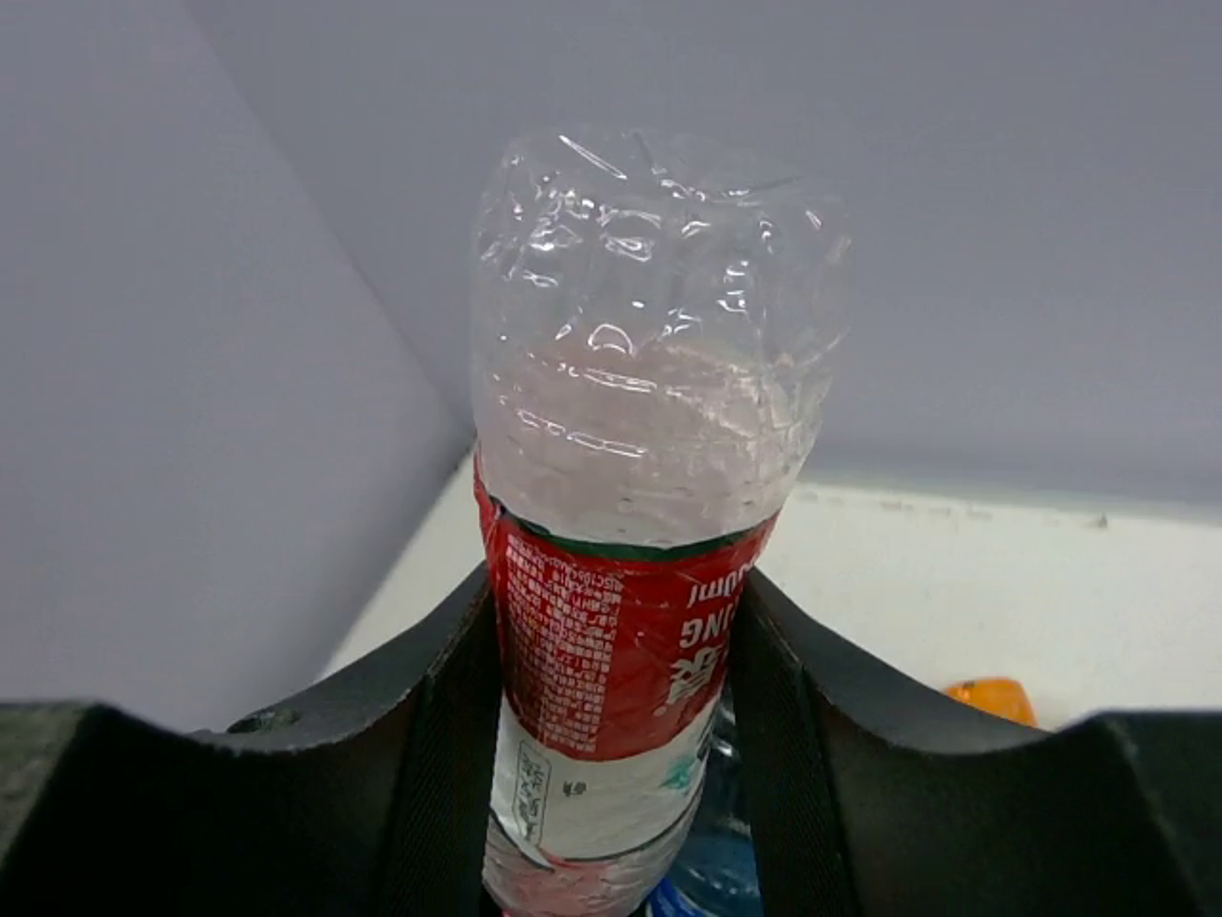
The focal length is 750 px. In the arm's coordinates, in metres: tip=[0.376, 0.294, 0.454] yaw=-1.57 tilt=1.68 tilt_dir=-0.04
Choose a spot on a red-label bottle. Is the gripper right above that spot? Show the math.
Red-label bottle: at (640, 575)
Going straight down, the gripper lands at: (619, 560)
Gap right in the image ≈ 0.012 m
Gap up in the image ≈ -0.025 m
Image right, in the arm's axes = (cos(yaw), sin(yaw)) = (cos(-1.57), sin(-1.57)) = (0.001, -1.000)
Image up, in the arm's axes = (-sin(yaw), cos(yaw)) = (1.000, 0.001)
Move = gap right * image right + gap up * image up = 0.012 * (0.001, -1.000) + (-0.025) * (1.000, 0.001) = (-0.025, -0.012) m
Goal = tip + move = (0.376, 0.294) + (-0.025, -0.012) = (0.351, 0.282) m
Distance to move = sqrt((-0.025)^2 + (-0.012)^2) = 0.028 m
Lined up (within 0.02 m)? 0.028 >= 0.02, so no
